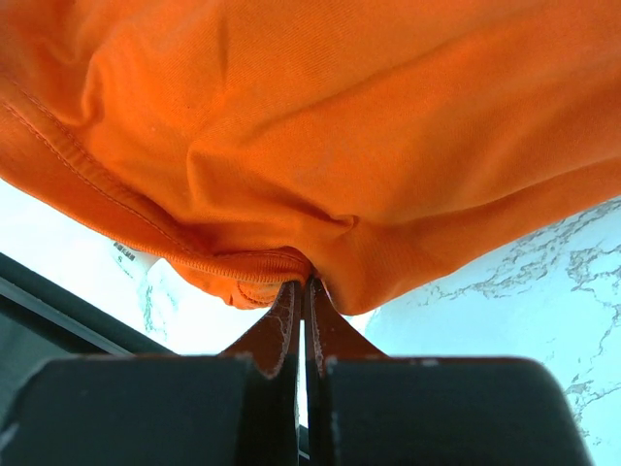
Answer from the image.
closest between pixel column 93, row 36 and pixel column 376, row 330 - pixel column 93, row 36
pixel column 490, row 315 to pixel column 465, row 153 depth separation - 3.3 centimeters
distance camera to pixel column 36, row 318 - 21.3 centimeters
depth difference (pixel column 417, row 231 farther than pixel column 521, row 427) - 10.7 centimeters
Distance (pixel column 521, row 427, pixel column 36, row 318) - 25.3 centimeters
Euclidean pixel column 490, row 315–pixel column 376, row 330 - 4.8 centimeters
